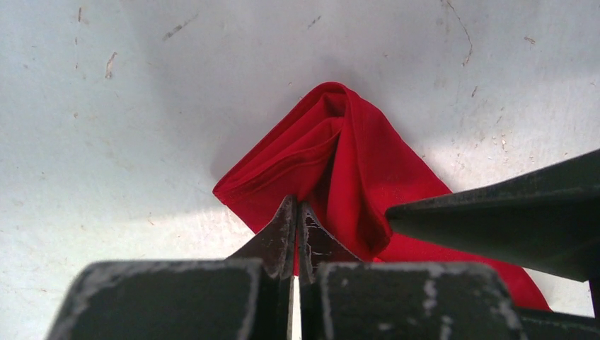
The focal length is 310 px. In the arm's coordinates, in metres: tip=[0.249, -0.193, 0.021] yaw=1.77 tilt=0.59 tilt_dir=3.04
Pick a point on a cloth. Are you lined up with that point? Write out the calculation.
Cloth: pixel (334, 159)
Spot straight below the gripper: (293, 196)
Error right in the image ≈ 0.017 m
Error up in the image ≈ 0.025 m
Image right, in the arm's axes = (cos(yaw), sin(yaw)) = (cos(1.77), sin(1.77)) = (-0.198, 0.980)
Image up, in the arm's axes = (-sin(yaw), cos(yaw)) = (-0.980, -0.198)
Move = error right · image right + error up · image up = 0.017 · (-0.198, 0.980) + 0.025 · (-0.980, -0.198) = (-0.028, 0.012) m
Target = tip + move = (0.249, -0.193) + (-0.028, 0.012) = (0.221, -0.181) m
Distance to move = √((-0.028)² + 0.012²) = 0.030 m
Lined up (within 0.02 m)? 0.030 ≥ 0.02, so no
